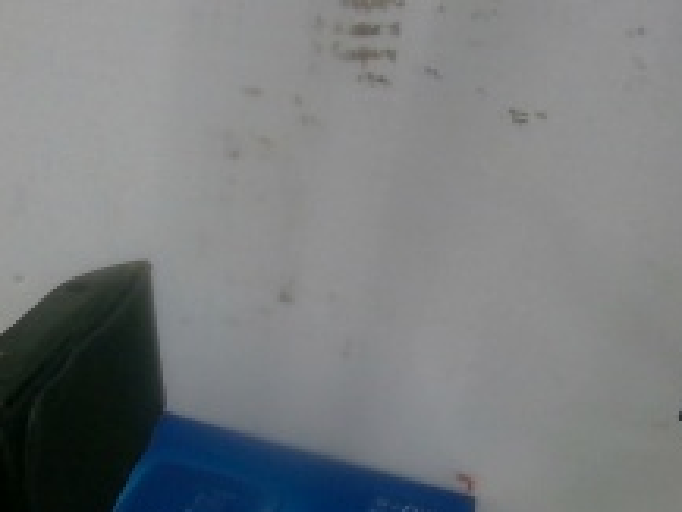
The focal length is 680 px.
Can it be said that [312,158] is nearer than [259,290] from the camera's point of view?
Yes

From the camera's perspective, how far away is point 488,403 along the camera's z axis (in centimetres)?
33.9

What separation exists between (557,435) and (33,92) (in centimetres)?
31.8

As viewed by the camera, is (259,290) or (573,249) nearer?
(573,249)

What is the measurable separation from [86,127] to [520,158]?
216 mm

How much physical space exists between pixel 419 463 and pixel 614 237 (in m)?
0.15

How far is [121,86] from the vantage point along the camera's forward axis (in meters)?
0.34

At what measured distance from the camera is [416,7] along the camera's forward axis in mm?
305

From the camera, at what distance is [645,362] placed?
12.55 inches

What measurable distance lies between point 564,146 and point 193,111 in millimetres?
177

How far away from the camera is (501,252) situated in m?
0.32

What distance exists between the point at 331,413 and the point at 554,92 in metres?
0.19

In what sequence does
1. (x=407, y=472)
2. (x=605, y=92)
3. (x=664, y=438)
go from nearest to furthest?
(x=605, y=92) → (x=664, y=438) → (x=407, y=472)

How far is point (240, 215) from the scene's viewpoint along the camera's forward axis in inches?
13.53

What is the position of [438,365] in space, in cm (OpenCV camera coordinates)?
(4.9, 5.5, 34.0)

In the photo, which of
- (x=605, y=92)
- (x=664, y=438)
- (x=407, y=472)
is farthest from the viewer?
(x=407, y=472)

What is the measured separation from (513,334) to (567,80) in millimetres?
120

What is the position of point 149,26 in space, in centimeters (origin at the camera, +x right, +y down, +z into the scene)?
(-9.2, -11.0, 33.2)

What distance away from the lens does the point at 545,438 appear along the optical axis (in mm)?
337

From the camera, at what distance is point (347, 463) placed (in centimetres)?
36.1

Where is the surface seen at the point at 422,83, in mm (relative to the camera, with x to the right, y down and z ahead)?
(37, -79, 311)

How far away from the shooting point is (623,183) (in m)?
0.30
